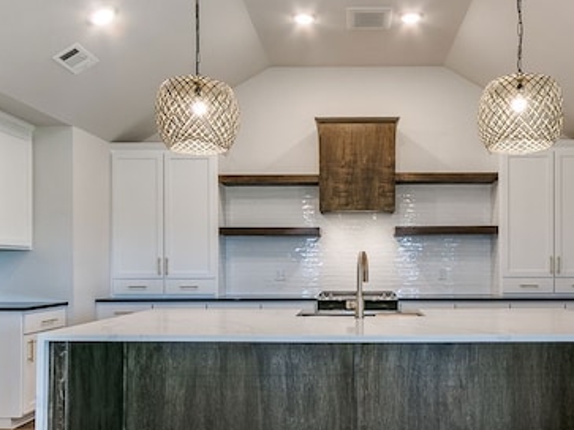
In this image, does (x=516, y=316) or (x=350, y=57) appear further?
(x=350, y=57)

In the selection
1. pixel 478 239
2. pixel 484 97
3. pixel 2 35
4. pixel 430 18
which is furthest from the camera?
pixel 478 239

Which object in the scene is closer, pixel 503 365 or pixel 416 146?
pixel 503 365

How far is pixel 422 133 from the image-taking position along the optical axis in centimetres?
539

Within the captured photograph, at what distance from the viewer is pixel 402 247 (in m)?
5.34

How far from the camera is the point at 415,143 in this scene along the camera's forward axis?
5.40 meters

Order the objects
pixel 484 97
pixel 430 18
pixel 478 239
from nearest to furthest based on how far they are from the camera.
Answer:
pixel 484 97, pixel 430 18, pixel 478 239

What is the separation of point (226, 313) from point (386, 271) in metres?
2.69

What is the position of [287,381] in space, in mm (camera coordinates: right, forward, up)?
(4, 2819, -851)

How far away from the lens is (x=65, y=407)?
2.37 meters

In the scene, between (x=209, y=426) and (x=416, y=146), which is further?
(x=416, y=146)

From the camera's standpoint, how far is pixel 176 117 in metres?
2.73

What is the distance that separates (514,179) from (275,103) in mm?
2370

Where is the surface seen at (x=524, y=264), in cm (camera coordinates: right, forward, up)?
(213, 482, -44)

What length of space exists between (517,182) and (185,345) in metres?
3.41

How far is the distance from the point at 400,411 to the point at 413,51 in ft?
11.4

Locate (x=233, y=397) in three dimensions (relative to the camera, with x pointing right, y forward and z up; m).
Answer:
(-0.27, 2.84, -0.93)

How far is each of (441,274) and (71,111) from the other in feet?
11.4

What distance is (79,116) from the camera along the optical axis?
15.6 feet

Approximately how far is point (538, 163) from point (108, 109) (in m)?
3.71

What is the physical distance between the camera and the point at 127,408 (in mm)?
2913

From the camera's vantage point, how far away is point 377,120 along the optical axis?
5.04 metres

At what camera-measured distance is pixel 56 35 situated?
12.4 feet
